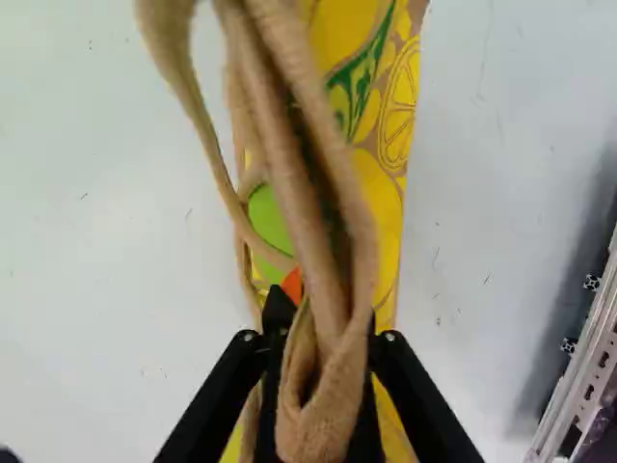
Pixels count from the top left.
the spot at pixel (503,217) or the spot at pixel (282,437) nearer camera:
spot at pixel (282,437)
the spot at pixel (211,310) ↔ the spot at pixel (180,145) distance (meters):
0.243
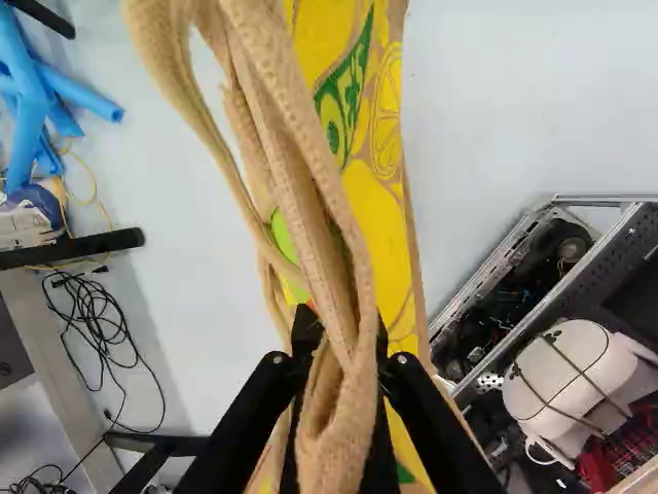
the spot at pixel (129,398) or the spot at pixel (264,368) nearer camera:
spot at pixel (264,368)
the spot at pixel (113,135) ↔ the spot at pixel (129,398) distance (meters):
1.075
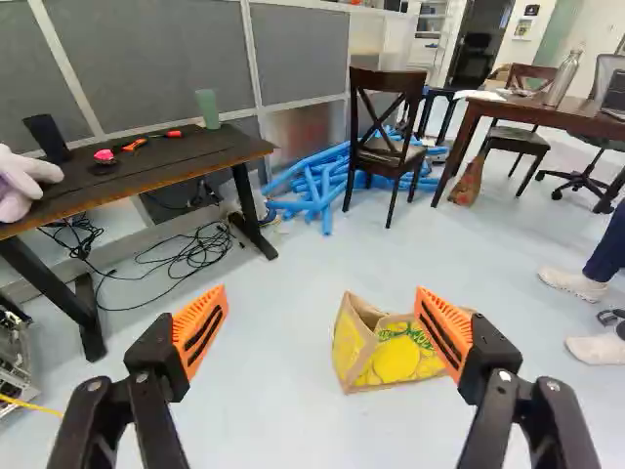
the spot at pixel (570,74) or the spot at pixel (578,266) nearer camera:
spot at pixel (570,74)
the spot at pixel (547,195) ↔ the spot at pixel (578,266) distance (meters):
0.956
